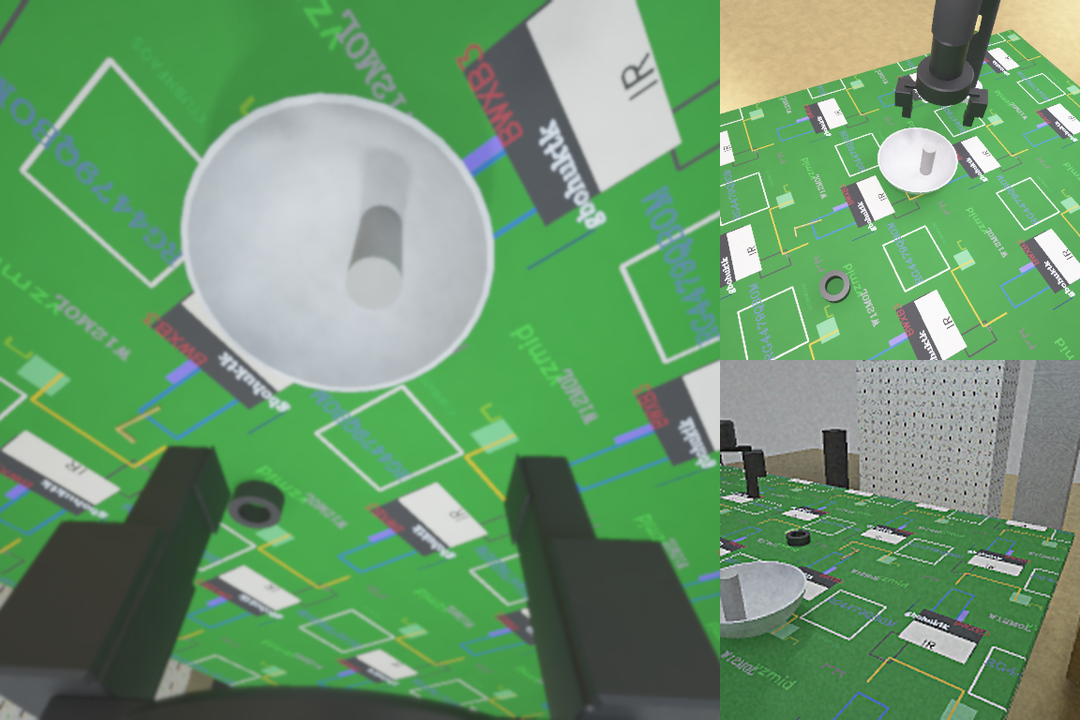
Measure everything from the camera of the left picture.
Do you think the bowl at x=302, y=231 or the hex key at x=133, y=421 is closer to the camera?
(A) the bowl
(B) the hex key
(A) the bowl

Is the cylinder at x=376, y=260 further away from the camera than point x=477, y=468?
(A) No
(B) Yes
(A) No

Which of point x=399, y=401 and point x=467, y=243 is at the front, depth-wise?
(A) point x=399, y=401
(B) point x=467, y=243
(B) point x=467, y=243

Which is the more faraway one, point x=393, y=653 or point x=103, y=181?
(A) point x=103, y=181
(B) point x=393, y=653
(B) point x=393, y=653

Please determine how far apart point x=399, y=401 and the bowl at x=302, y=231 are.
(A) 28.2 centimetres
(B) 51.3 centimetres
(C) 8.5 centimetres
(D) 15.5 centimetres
(D) 15.5 centimetres

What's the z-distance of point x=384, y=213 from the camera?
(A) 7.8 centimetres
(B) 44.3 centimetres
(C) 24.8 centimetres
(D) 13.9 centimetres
(C) 24.8 centimetres

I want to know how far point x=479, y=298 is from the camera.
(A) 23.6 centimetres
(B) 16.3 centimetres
(A) 23.6 centimetres

